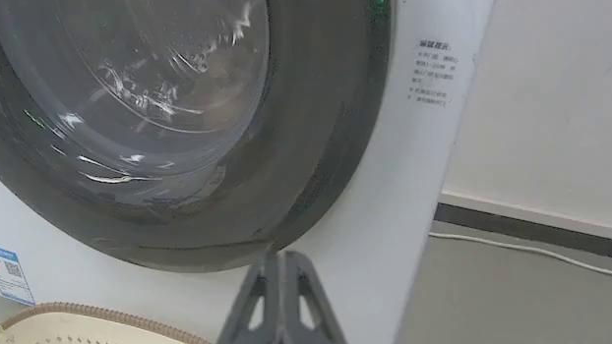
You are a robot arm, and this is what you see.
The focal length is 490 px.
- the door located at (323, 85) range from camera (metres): 0.36
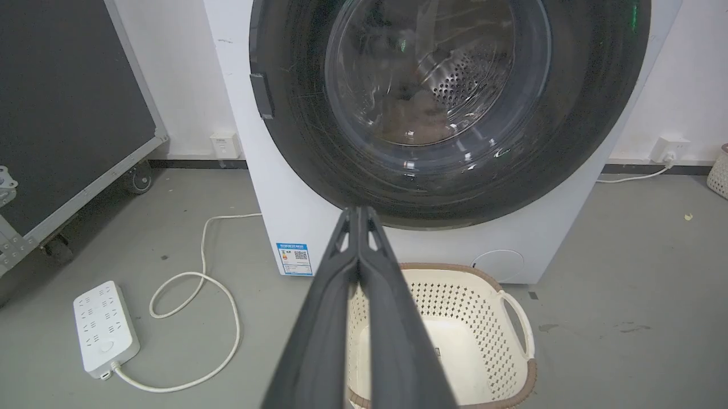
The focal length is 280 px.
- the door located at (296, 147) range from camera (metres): 0.44
